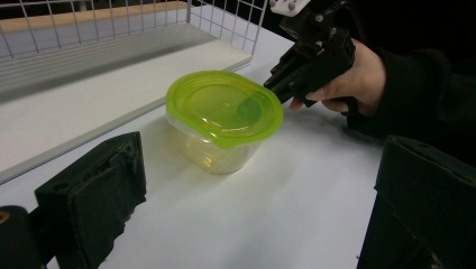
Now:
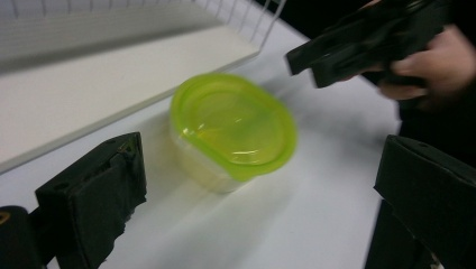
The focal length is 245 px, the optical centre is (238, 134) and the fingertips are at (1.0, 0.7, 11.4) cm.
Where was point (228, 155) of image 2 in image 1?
[222, 132]
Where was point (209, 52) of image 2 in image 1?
[203, 61]
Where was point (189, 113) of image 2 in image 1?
[183, 104]
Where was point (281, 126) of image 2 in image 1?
[267, 104]
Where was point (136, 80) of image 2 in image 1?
[139, 89]
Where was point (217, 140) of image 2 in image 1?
[210, 122]
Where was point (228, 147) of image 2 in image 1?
[221, 126]
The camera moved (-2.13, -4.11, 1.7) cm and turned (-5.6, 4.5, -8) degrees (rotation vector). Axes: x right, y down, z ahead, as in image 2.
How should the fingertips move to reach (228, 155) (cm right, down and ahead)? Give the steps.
In image 1: (222, 132)
Lens distortion: small
Without the rotation = (222, 132) rotated by (5.6, -4.5, 8) degrees = (205, 104)
Shift in y = 104 - 155 = -51 px
Pixels from centre = 104 - 134 = -30 px
Depth = (focal length * move down - pixels from centre * move ahead) / shift = (245 * (-4.11) - (-30) * 1.7) / (-51) = (-1006.95 - (-51)) / (-51) = -955.95 / (-51) = 18.7 cm
Right of the camera = (x - centre x) * depth / focal length = (228 - 238) * 18.7 / 245 = -0.8 cm
Down from the camera = (y - centre y) * depth / focal length = (155 - 134) * 18.7 / 245 = 1.6 cm
From the fingertips = (right, down, depth) - fingertips = (-0.8, 1.6, 18.7) - (1.0, 0.7, 11.4) = (-1.8, 0.9, 7.3) cm
Would closing now pinch that exact spot? no
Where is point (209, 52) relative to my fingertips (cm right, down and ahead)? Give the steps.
In image 1: (203, 61)
Lens distortion: small
Without the rotation = (203, 61) rotated by (5.6, -4.5, 8) degrees = (194, 27)
Shift in y = 27 - 52 = -25 px
Pixels from centre = 27 - 134 = -107 px
Depth = (focal length * move down - pixels from centre * move ahead) / shift = (245 * (-4.11) - (-107) * 1.7) / (-25) = (-1006.95 - (-181.9)) / (-25) = -825.05 / (-25) = 33.0 cm
Right of the camera ≈ -3.9 cm
Down from the camera ≈ -11.3 cm
From the fingertips = (right, down, depth) - fingertips = (-3.9, -11.3, 33.0) - (1.0, 0.7, 11.4) = (-4.9, -12.0, 21.6) cm
Would closing now pinch that exact spot? no
